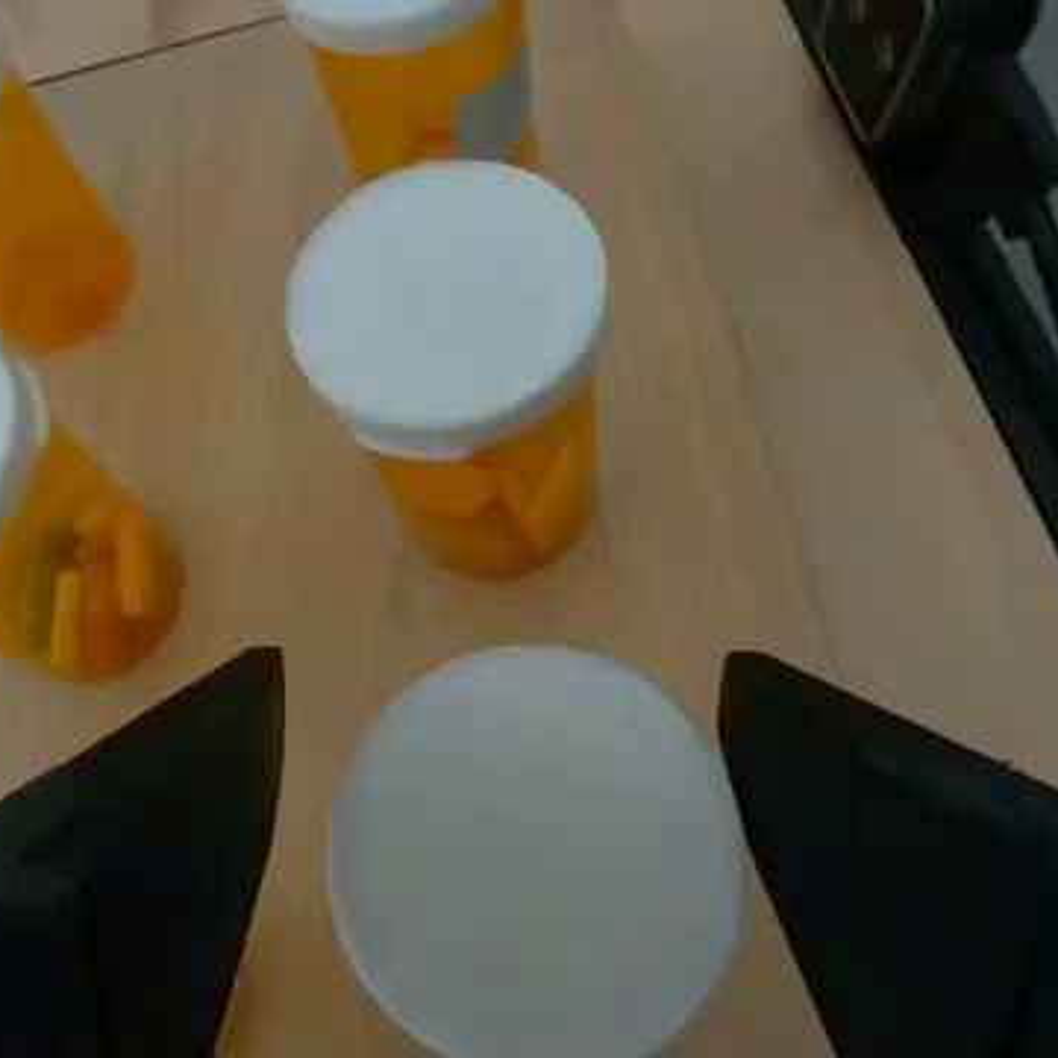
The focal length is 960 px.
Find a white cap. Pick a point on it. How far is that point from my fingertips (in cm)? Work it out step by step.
Where the fingertips would meet: pixel (520, 704), depth ≈ 11.0 cm
White cap: pixel (533, 827), depth ≈ 8.8 cm
Forward = object depth − fingertip depth = 8.8 − 11.0 = -2.2 cm
Right of the fingertips ≈ -0.1 cm
Down from the fingertips ≈ 0.8 cm
Distance = √(forward² + right² + down²) = √((-2.2)² + (-0.1)² + 0.8²) = 2.3 cm
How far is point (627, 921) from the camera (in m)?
0.08
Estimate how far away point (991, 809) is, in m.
0.07
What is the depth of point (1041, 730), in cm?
20.1
